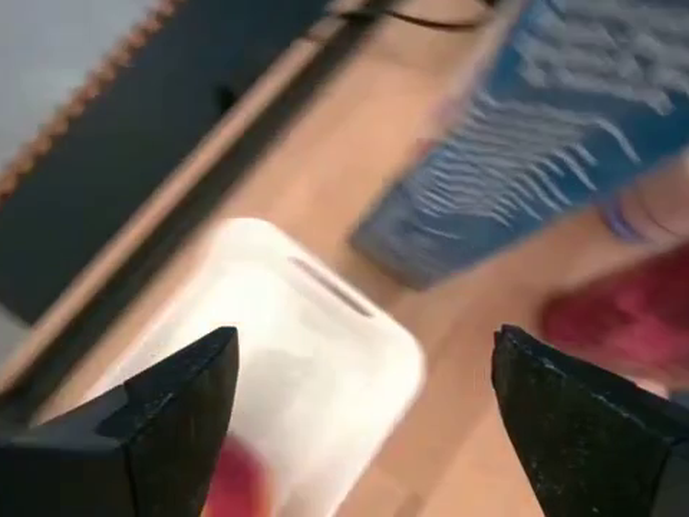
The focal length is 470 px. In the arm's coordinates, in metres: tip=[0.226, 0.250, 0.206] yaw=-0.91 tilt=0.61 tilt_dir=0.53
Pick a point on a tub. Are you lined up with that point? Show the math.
Tub: pixel (283, 358)
Spot straight below the gripper: (305, 370)
Gap right in the picture: about -0.015 m
Gap up in the picture: about 0.008 m
Picture right, in the arm's axes = (cos(yaw), sin(yaw)) = (cos(-0.91), sin(-0.91)) = (0.614, -0.790)
Picture up, in the arm's axes = (-sin(yaw), cos(yaw)) = (0.790, 0.614)
Move = gap right * picture right + gap up * picture up = -0.015 * (0.614, -0.790) + 0.008 * (0.790, 0.614) = (-0.003, 0.017) m
New position = tip + move = (0.226, 0.250) + (-0.003, 0.017) = (0.223, 0.267) m
Length of the move = sqrt((-0.003)^2 + 0.017^2) = 0.017 m
Lined up (within 0.02 m)? 0.017 < 0.02, so yes
